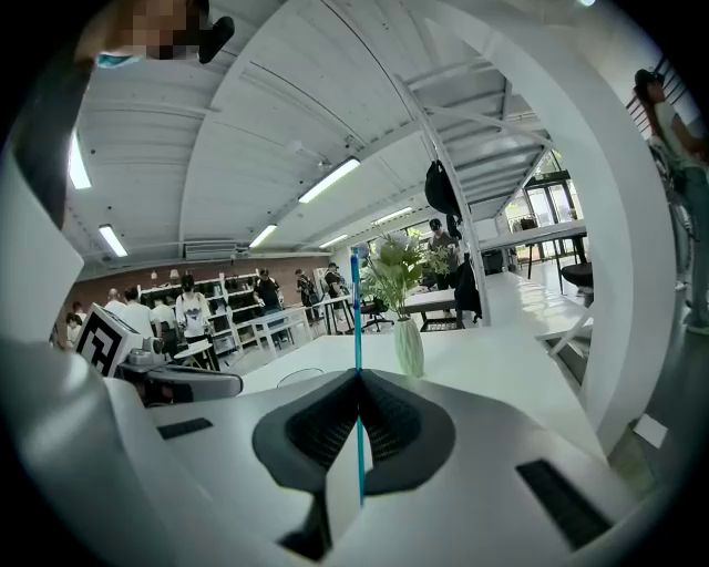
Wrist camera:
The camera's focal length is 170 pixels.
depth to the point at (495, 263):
2.28 m
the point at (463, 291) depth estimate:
0.66 m
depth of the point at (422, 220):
4.78 m
